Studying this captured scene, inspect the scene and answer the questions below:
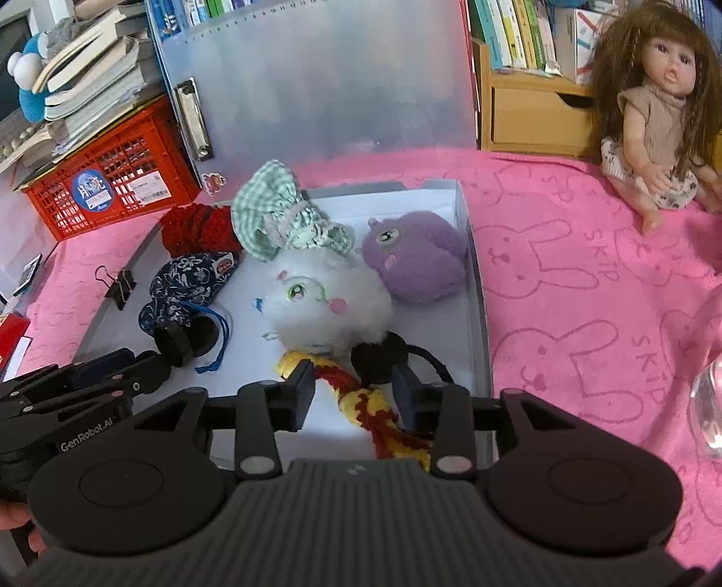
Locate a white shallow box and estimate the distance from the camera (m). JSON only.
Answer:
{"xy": [474, 271], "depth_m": 0.197}

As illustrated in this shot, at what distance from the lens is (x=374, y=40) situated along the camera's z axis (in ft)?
0.890

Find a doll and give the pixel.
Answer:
[664, 109]

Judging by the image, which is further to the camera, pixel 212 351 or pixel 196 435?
pixel 212 351

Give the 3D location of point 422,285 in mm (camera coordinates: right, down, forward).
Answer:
(39, -2, 199)

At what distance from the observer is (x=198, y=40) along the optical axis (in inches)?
10.26

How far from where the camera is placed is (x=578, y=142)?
0.313m

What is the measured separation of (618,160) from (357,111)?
0.922 feet

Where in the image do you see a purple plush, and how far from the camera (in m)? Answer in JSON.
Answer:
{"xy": [420, 262], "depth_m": 0.201}

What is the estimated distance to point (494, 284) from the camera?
22.5cm

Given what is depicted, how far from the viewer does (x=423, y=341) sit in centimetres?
20.0

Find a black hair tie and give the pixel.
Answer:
[384,357]

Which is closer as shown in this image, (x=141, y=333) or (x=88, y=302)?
(x=141, y=333)

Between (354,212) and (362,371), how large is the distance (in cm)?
15.2

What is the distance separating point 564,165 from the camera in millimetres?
308

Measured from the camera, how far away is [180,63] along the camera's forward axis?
274 millimetres

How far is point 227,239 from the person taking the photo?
0.906ft

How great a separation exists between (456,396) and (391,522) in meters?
0.048

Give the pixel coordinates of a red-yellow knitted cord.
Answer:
(366, 402)

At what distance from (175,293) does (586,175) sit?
417mm

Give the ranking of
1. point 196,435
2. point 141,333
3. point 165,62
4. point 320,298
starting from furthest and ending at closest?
point 165,62 > point 141,333 > point 320,298 > point 196,435

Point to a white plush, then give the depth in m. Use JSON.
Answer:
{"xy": [325, 303], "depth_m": 0.184}

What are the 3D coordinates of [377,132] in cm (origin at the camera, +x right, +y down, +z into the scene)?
(2.2, -16.9, 34.0)
